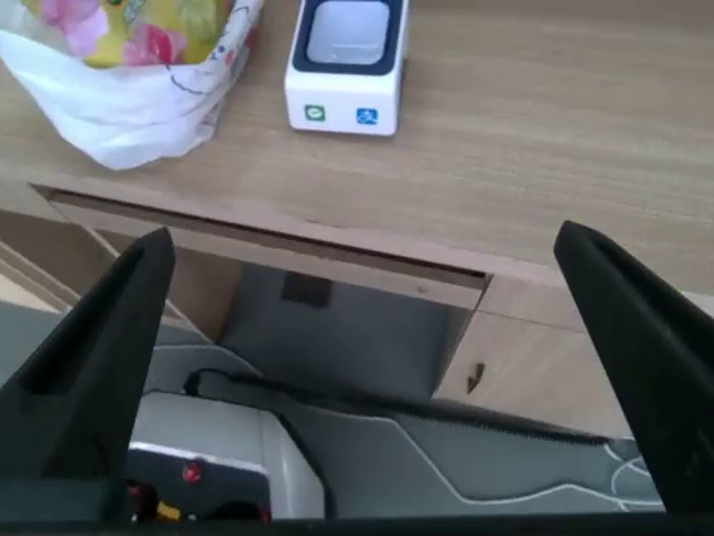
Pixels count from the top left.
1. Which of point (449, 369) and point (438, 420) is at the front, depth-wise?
point (449, 369)
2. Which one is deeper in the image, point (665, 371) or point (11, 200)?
point (11, 200)
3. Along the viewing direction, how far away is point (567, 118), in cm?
45.2
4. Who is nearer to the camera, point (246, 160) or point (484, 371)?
point (246, 160)
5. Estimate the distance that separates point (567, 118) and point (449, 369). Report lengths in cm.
45.7
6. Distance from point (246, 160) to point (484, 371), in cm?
49.0
